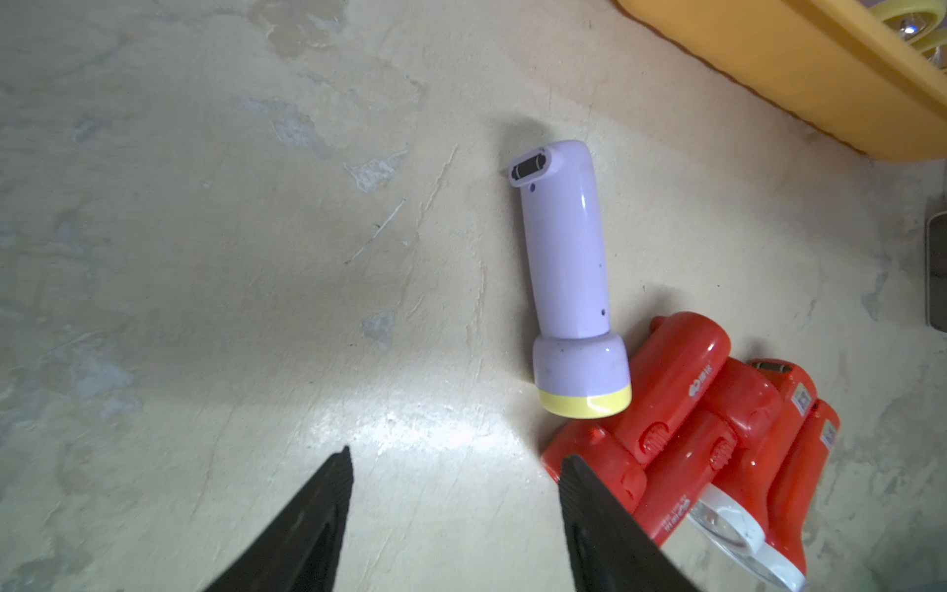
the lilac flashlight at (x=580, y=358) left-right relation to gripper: right
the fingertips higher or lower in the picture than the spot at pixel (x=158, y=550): higher
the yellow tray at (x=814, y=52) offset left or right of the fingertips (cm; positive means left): -18.4
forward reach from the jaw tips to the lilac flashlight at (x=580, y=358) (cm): 5.8
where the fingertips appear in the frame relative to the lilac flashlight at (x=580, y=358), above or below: below
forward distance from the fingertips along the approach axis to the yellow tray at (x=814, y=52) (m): 0.142
